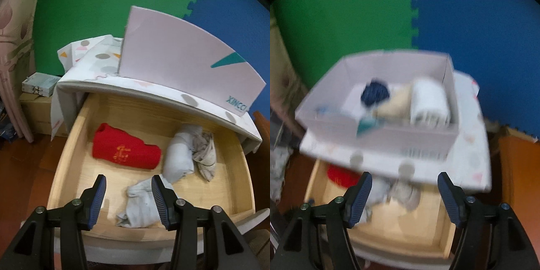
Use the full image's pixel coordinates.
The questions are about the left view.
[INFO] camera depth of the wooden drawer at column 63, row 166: 14 centimetres.
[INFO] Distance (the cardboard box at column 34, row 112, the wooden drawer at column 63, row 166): 48 centimetres.
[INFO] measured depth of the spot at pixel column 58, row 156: 52 centimetres.
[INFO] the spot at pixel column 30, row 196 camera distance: 37 centimetres.
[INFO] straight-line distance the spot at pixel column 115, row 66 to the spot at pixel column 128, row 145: 14 centimetres.
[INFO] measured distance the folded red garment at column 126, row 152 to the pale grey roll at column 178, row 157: 10 centimetres.
